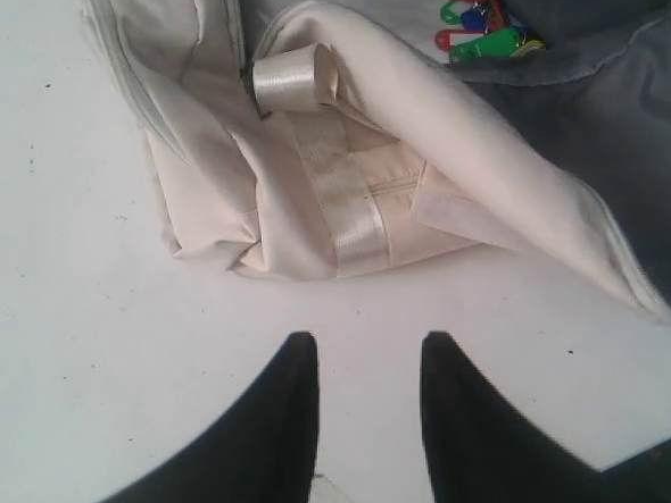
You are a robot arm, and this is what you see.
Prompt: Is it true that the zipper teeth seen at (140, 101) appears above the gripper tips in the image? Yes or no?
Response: Yes.

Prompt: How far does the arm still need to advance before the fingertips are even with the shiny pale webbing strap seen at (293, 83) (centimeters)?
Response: Approx. 24.7 cm.

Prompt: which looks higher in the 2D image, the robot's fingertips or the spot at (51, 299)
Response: The spot at (51, 299) is higher in the 2D image.

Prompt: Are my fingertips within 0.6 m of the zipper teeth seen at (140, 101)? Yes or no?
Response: yes

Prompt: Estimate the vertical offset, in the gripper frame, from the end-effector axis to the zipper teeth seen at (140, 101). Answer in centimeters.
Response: The up/down move of the end effector in its own frame that lines it up with the zipper teeth seen at (140, 101) is 2.5 cm up.

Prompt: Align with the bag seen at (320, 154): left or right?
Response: The answer is left.

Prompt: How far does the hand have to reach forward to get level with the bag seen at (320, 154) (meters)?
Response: Close to 0.278 m.

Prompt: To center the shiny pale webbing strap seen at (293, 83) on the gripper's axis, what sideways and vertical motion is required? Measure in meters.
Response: You'd move 0.043 m to the left and 0.033 m up.

